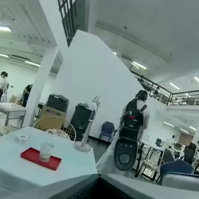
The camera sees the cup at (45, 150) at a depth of 0.45 m.
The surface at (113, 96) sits 3.71 m from the camera.
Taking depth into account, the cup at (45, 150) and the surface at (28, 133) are 0.38 m apart.
